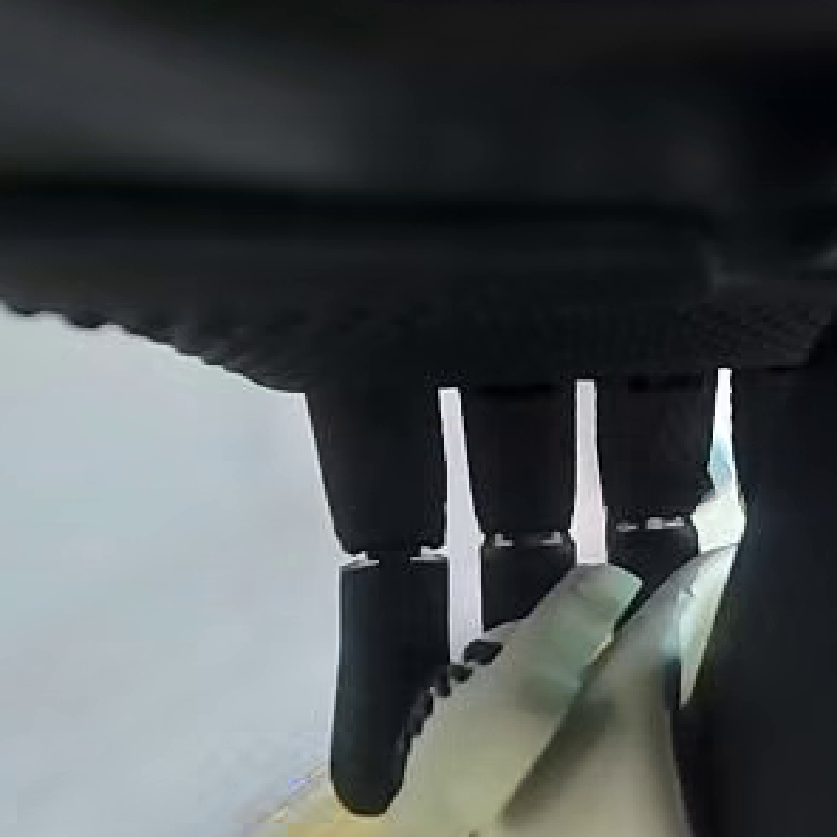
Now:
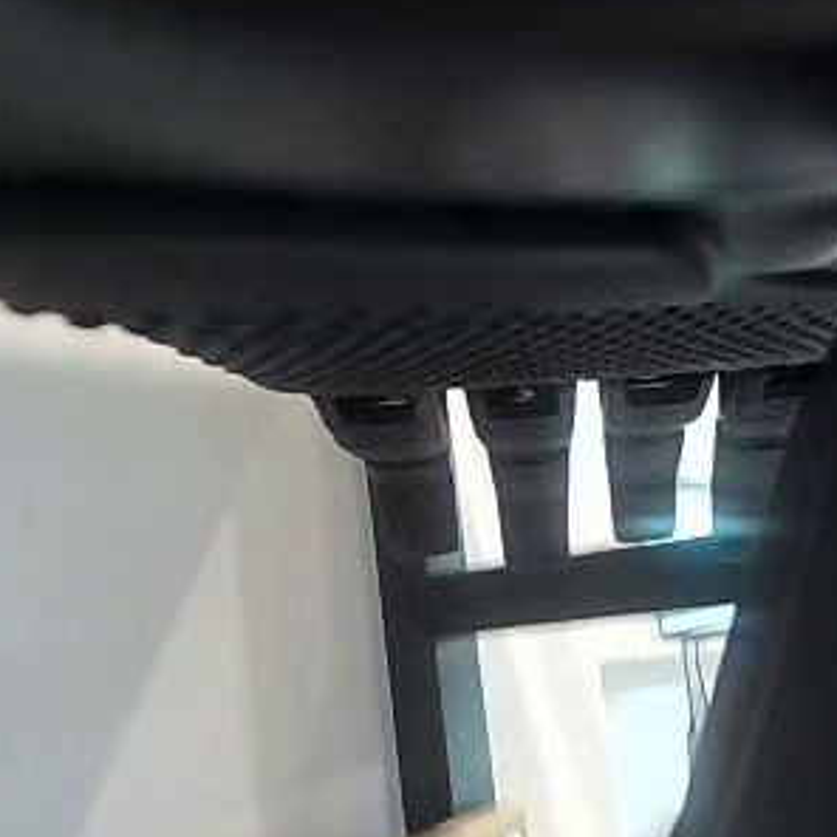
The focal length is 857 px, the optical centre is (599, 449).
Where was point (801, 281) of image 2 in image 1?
on the gripper
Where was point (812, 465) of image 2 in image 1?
on the gripper
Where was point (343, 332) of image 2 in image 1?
on the gripper
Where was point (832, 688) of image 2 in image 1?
on the gripper
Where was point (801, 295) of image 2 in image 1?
on the gripper
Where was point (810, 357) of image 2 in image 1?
on the gripper
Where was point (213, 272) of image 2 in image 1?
on the gripper
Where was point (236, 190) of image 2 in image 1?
on the gripper
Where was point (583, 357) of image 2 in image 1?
on the gripper
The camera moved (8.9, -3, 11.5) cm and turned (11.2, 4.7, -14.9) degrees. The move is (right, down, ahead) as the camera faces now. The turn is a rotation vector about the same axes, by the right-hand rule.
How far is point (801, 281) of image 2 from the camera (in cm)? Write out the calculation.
In image 1: it moves with the camera, so can't triangulate
Depth ≈ 7.2 cm
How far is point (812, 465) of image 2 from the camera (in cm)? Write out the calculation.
In image 1: it moves with the camera, so can't triangulate
Depth ≈ 6.6 cm
